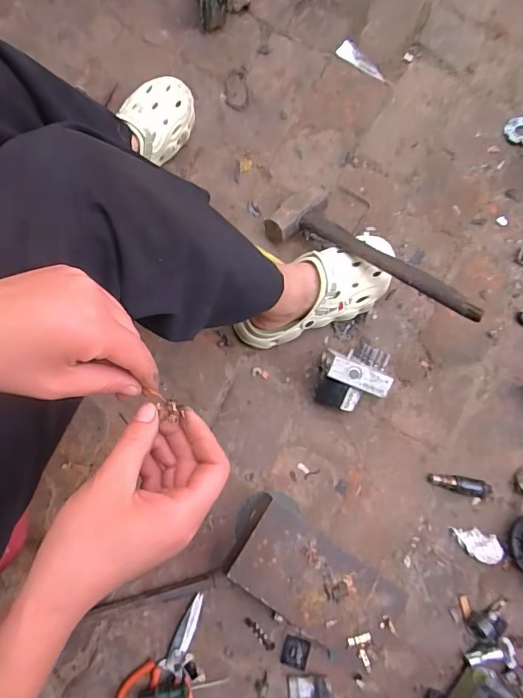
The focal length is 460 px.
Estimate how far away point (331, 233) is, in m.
0.65
